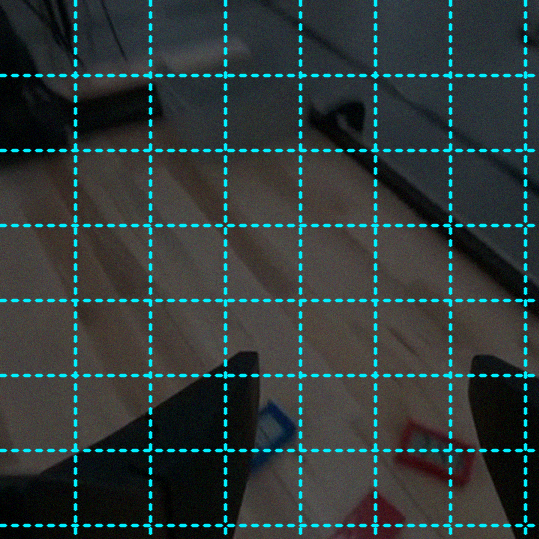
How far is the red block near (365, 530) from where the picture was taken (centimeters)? 38.5 cm
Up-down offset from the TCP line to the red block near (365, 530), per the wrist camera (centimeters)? down: 25.0 cm
